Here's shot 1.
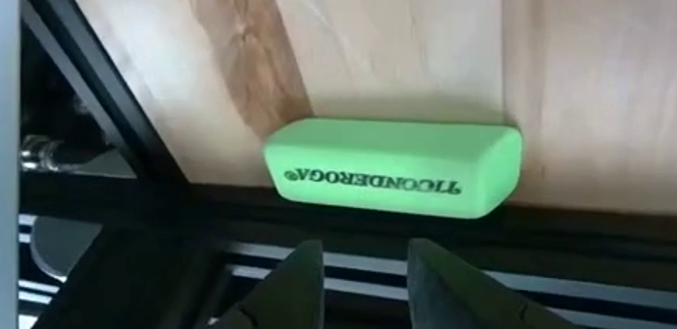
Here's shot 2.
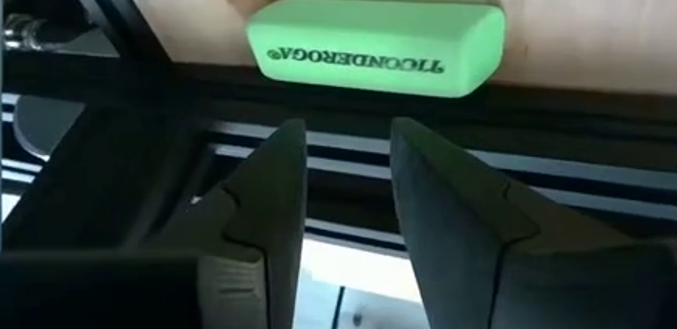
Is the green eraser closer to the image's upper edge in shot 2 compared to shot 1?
Yes.
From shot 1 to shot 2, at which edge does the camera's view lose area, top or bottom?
Top.
